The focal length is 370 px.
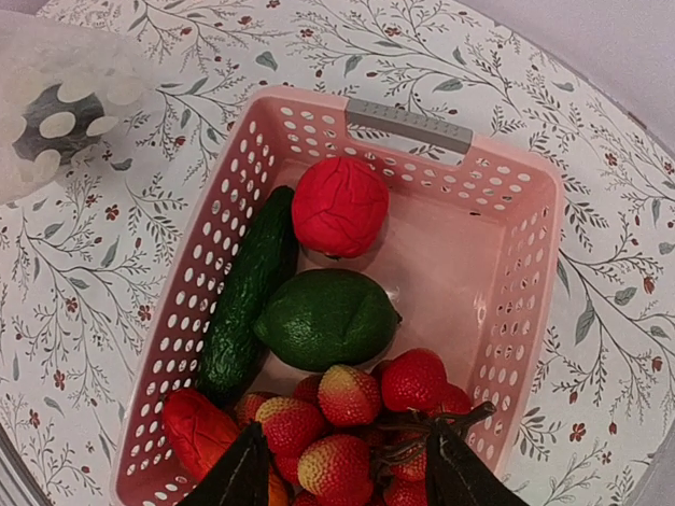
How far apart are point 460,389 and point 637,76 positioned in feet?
1.229

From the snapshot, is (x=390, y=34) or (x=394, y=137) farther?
(x=390, y=34)

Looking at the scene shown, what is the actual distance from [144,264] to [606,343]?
399 millimetres

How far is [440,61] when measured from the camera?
0.320 meters

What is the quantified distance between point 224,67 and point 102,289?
248mm

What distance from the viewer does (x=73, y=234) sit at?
298 mm

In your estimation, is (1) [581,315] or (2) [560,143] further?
(2) [560,143]

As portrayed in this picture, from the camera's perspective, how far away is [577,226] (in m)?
0.271

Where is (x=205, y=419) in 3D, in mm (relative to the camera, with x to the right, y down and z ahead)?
(-79, 100, 195)

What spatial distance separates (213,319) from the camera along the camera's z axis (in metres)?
0.235

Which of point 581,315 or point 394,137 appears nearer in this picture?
point 394,137

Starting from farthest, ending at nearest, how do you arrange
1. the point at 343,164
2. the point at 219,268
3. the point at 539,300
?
the point at 219,268, the point at 343,164, the point at 539,300

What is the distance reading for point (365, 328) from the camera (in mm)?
207

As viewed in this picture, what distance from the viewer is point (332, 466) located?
0.535 feet

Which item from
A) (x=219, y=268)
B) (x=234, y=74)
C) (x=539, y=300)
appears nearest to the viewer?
(x=539, y=300)

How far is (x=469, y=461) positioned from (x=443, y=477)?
0.011 meters

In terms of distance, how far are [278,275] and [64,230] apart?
245 mm

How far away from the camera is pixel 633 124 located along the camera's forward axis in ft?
0.973

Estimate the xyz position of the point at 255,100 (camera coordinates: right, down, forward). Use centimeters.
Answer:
(-5.3, -9.8, 21.9)

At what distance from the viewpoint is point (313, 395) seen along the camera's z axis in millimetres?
220

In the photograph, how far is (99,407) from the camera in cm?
25.6

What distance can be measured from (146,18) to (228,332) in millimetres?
429

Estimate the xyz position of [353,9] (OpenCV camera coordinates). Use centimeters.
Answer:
(1.7, -27.0, 34.5)
